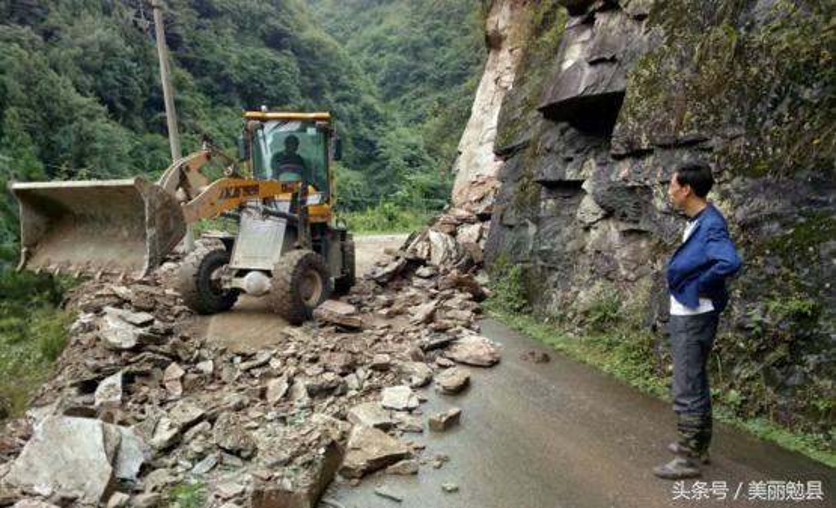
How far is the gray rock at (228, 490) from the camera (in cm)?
334.6
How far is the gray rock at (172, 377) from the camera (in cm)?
518.8
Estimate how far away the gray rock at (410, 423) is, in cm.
445.3
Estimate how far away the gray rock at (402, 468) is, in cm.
372.7
